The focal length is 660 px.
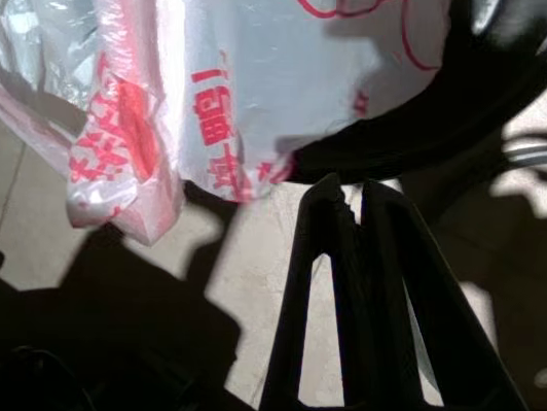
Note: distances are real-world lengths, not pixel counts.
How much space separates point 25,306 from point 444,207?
0.436 metres

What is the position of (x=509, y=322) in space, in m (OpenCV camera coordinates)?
(0.206, 0.103, 0.569)

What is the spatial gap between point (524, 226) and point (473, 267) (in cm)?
5.6

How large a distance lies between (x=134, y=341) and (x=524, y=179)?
1.325 ft

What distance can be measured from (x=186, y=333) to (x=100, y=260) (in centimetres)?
11.2

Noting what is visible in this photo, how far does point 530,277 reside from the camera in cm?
55.7

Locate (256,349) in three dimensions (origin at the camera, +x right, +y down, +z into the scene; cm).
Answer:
(-1.7, 14.0, 64.3)

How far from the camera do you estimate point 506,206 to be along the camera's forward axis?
1.804 feet

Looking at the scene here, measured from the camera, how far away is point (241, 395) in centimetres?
65.6

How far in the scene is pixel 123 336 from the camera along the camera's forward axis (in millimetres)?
674

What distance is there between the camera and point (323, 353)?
626 millimetres

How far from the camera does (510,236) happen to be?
55.4 cm

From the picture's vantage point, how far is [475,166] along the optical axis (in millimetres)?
552

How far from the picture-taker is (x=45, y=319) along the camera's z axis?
0.692 meters

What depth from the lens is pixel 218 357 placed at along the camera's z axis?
65.3cm

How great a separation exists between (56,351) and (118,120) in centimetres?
48.9

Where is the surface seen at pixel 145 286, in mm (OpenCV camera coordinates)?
(-126, 80, 656)
